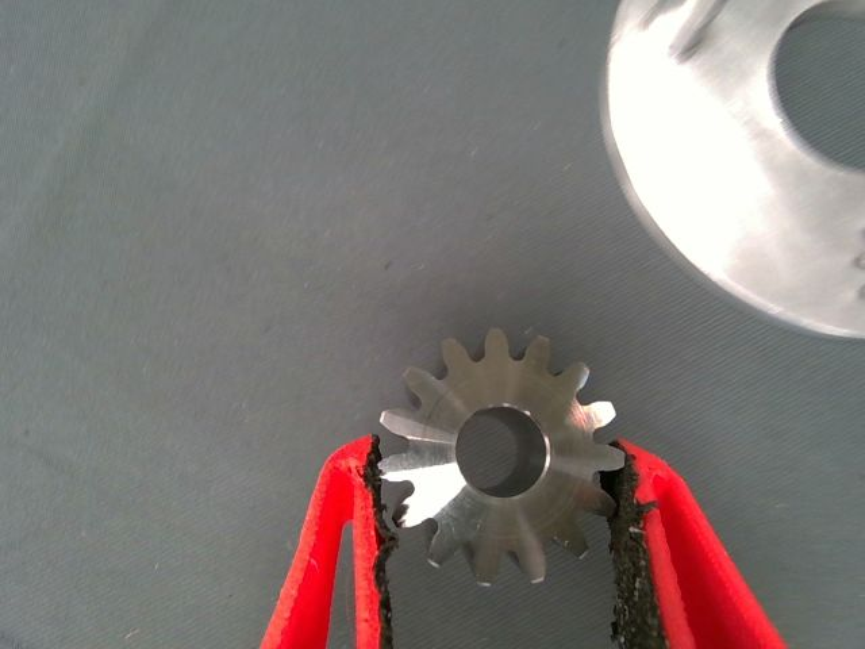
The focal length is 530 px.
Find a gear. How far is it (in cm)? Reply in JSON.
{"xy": [491, 526], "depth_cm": 8.7}
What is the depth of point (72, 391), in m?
0.137
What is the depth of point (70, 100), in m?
0.146
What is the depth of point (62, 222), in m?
0.142
